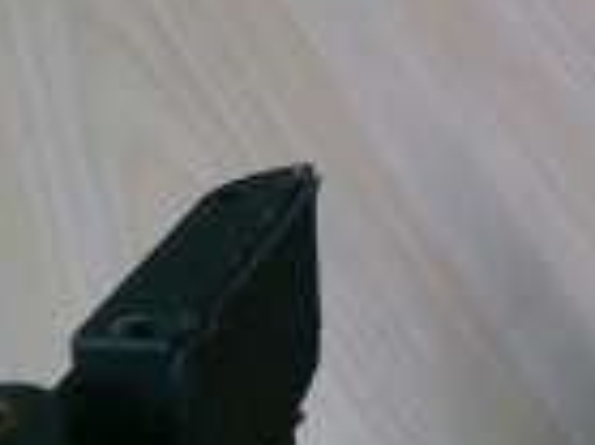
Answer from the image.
> Which of the surface at (53, 130) and the surface at (567, 121) is at the front, depth-wise?
The surface at (567, 121) is in front.
> Guess how far the surface at (383, 164) is from the lens.
That's 0.163 m.
> Is it the surface at (528, 126) or the surface at (216, 151) that's farther from the camera?
Probably the surface at (216, 151).
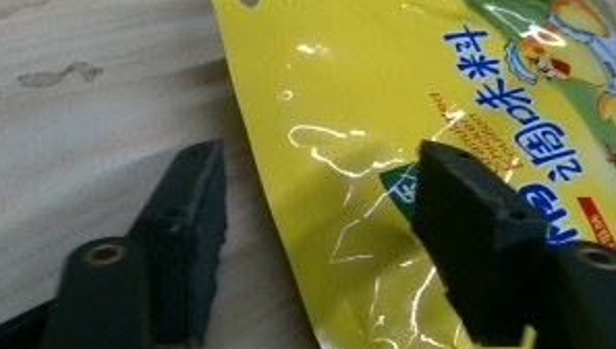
> Which of the pouch at (424, 75) and the surface at (40, 281) is at the front, depth-wise?
The surface at (40, 281) is in front.
> Guess how far the surface at (372, 242) is from the lens.
That's 0.099 m.
